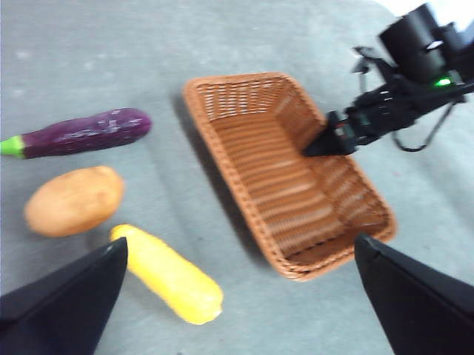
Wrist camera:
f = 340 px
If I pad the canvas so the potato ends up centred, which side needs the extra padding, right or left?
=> Left.
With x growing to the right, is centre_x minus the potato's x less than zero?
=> No.
